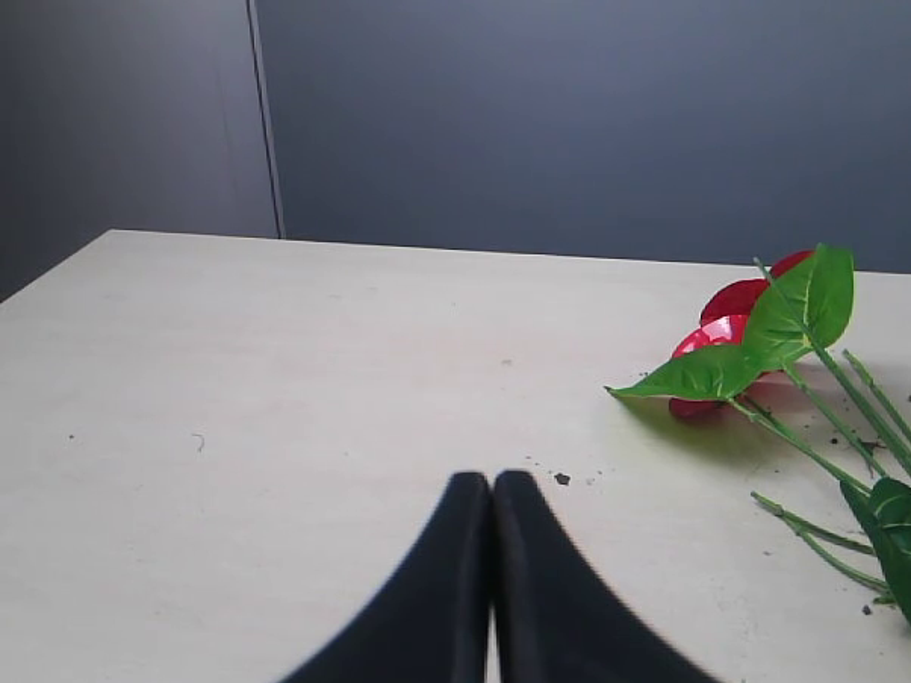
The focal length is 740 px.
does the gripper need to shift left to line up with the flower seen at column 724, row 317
no
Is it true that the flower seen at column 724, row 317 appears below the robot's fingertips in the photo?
no
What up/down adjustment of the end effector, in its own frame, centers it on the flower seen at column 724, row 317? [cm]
down 9.2 cm
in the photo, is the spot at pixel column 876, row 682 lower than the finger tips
yes
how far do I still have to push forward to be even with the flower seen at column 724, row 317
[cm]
about 36.0 cm
